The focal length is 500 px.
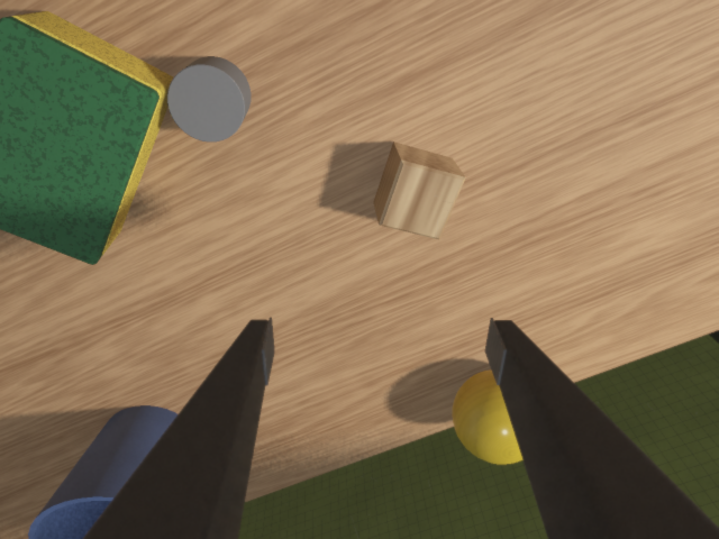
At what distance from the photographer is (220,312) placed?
0.969ft

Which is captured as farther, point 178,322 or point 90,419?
point 90,419

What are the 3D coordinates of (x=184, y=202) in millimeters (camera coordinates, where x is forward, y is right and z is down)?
(259, -90, -34)

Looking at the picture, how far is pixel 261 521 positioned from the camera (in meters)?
0.774

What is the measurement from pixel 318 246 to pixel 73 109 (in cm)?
13.0

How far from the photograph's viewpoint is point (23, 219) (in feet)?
0.723

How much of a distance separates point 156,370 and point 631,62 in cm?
31.2

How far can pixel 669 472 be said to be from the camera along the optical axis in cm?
58.1

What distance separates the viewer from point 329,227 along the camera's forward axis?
272mm

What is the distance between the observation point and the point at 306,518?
74.4 cm

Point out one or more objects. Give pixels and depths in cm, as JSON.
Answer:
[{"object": "cylinder", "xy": [209, 99], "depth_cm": 21.1}, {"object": "block", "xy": [417, 191], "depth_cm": 23.2}, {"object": "sponge", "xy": [72, 133], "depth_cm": 20.3}, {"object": "ball", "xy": [484, 420], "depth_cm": 29.1}, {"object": "cup", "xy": [101, 473], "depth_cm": 27.3}]

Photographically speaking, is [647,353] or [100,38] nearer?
[100,38]

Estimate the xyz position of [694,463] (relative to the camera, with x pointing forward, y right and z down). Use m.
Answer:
(0.577, 0.385, 0.222)

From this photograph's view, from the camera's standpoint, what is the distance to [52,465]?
35.1cm

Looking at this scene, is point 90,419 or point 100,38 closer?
point 100,38

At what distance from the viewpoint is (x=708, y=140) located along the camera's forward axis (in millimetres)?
261

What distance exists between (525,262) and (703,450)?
0.472 meters

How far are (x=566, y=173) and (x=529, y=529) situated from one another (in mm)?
498
